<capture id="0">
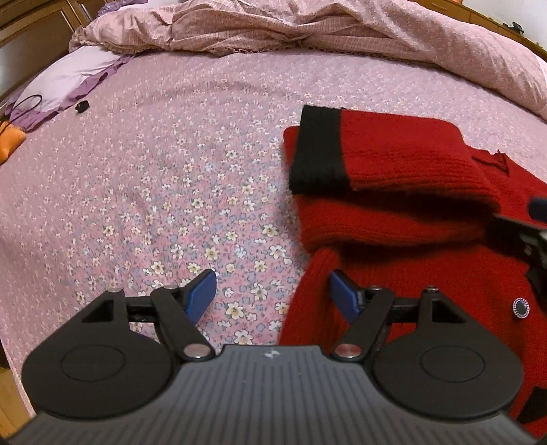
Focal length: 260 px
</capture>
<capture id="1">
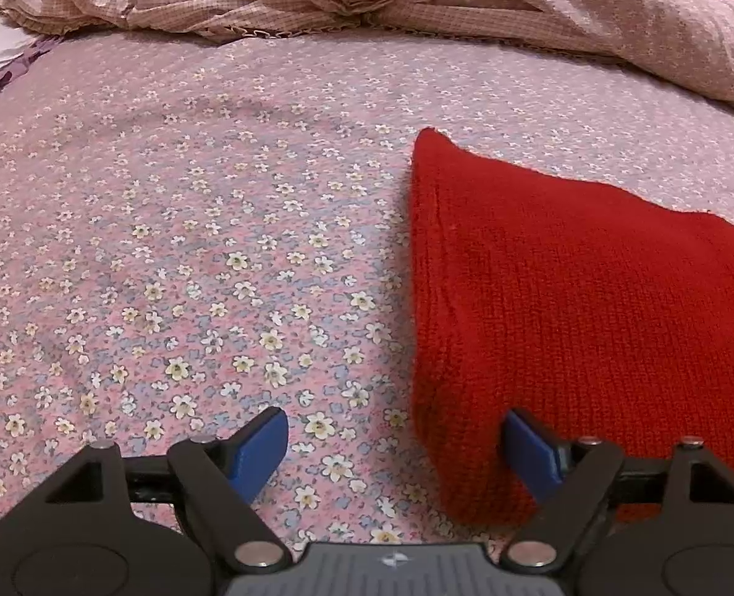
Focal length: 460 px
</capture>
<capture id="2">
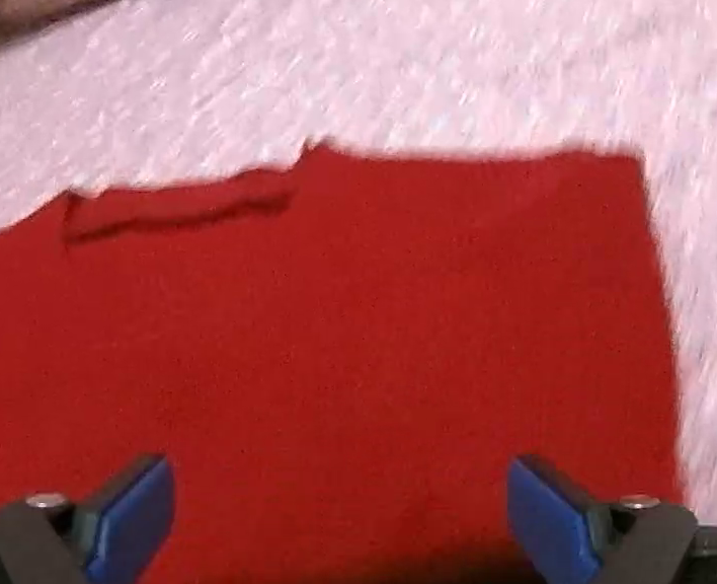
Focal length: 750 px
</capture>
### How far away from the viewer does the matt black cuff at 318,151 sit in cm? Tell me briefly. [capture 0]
It's roughly 18.8cm from the lens.

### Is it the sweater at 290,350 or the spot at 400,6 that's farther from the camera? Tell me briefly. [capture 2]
The spot at 400,6 lies farther out.

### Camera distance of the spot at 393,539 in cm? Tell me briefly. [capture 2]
The spot at 393,539 sits about 19.0cm away.

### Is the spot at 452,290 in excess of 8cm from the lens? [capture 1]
Yes

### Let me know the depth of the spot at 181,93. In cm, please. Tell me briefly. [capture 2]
Its depth is about 46.2cm.

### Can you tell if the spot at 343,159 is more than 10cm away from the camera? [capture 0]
Yes

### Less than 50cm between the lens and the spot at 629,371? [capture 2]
Yes

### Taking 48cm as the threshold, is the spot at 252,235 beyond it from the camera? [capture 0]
No

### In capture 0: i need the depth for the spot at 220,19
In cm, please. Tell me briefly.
44.6cm, roughly.

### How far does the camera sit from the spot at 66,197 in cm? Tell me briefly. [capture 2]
Depth: 38.3cm.

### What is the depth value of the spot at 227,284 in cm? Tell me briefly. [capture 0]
The camera is 17.4cm from the spot at 227,284.

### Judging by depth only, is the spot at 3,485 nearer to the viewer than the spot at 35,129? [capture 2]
Yes

